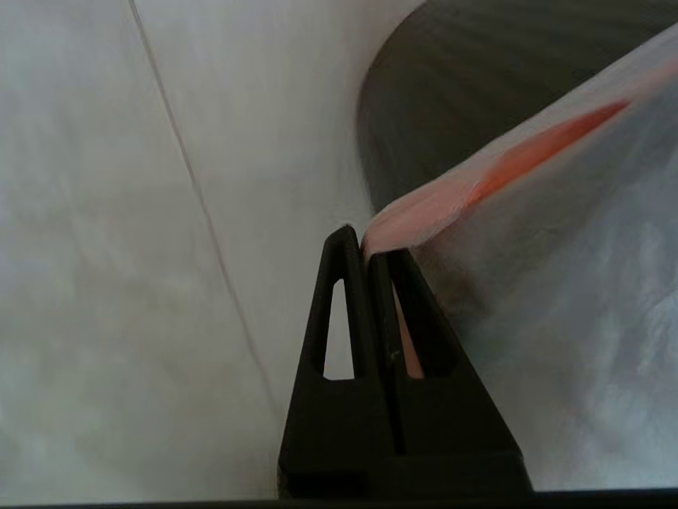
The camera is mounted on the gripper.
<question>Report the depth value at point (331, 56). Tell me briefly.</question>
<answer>Maybe 32.4 cm.</answer>
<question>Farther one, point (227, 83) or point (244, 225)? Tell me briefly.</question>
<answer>The more distant is point (244, 225).</answer>
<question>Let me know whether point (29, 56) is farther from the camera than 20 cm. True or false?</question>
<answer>true</answer>
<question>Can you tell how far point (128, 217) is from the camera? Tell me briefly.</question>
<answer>37.3 cm from the camera.</answer>
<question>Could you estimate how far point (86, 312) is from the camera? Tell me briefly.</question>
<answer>I'd say 42.4 cm.</answer>
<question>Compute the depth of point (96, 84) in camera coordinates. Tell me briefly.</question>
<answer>I'd estimate 31.4 cm.</answer>
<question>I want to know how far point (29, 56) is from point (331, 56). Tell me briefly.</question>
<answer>About 20.5 cm, straight-line.</answer>
